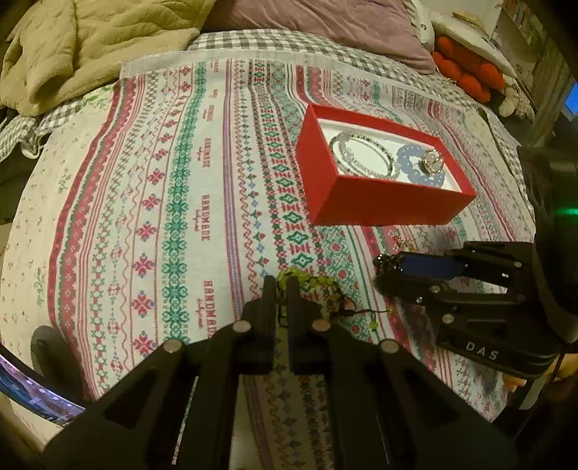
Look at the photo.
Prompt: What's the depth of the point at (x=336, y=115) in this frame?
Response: 18.5 centimeters from the camera.

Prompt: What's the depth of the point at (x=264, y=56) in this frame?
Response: 28.1 centimeters from the camera.

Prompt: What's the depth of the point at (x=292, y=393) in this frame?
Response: 11.0 centimeters from the camera.

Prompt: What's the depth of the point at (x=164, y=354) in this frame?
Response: 6.0 centimeters from the camera.

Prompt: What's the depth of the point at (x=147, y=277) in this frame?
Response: 13.5 centimeters from the camera.

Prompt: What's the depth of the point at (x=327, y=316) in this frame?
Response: 14.2 centimeters from the camera.

